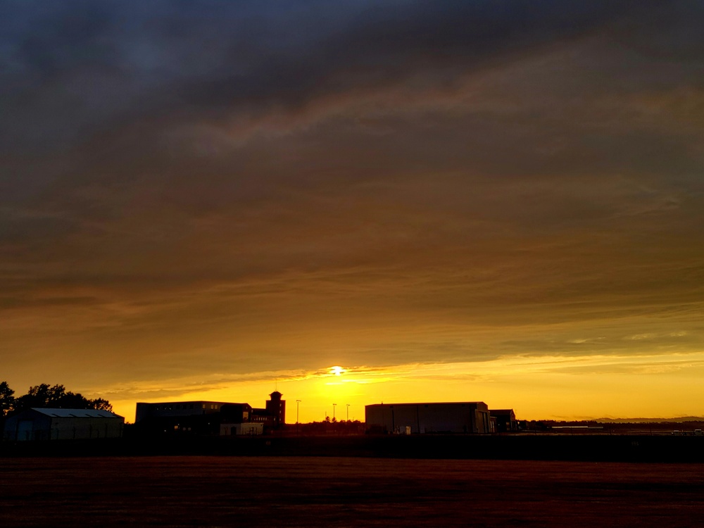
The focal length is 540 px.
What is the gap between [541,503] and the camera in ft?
85.1

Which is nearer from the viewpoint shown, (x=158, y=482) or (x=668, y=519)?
(x=668, y=519)

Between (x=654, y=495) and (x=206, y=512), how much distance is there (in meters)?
24.3

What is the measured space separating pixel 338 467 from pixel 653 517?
110ft

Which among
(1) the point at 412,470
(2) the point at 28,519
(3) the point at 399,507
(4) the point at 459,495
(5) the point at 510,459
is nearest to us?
(2) the point at 28,519

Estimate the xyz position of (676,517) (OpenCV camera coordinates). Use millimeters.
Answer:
(13423, 10457, 22484)

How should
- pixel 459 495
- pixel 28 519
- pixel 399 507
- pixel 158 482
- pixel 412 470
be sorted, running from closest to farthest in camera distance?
pixel 28 519 → pixel 399 507 → pixel 459 495 → pixel 158 482 → pixel 412 470

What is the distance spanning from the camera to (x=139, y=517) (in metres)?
20.6

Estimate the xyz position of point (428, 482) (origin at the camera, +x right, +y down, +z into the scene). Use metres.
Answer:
(5.08, 14.55, 36.22)

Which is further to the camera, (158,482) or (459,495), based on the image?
(158,482)

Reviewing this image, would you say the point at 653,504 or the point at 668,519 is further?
the point at 653,504

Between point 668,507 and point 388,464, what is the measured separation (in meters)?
36.6

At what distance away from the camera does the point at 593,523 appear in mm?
20641

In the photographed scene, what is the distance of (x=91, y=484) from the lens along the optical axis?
33125mm

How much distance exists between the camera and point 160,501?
25.1 metres

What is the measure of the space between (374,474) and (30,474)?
2670 cm

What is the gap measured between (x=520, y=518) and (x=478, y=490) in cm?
1046

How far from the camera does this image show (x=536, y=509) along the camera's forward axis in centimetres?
2402

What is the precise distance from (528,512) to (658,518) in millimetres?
5060

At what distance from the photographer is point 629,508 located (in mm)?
24781

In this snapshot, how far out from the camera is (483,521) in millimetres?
20531

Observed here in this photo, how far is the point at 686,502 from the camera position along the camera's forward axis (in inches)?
1086

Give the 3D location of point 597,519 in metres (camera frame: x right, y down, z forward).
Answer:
(9.76, 10.16, 21.66)
